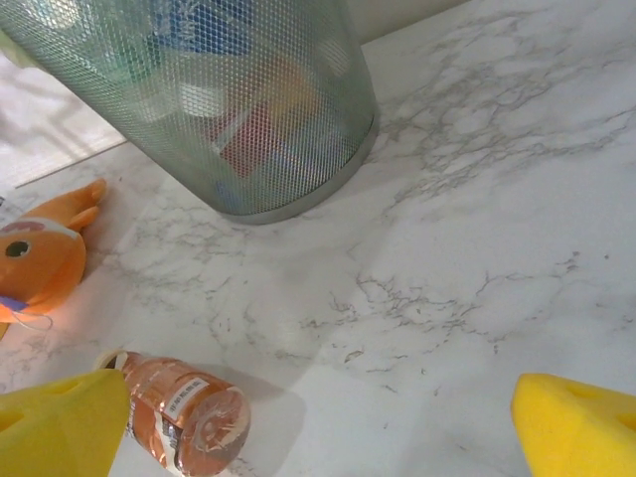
(1) Imagine arms parked at each side of the frame. Which arm, left or right, would need to stretch less to reach the orange plush toy?
A: right
B: left
Solution: B
(2) Is the orange plush toy's pixel x-coordinate greater than half the image width?
A: no
B: yes
Solution: A
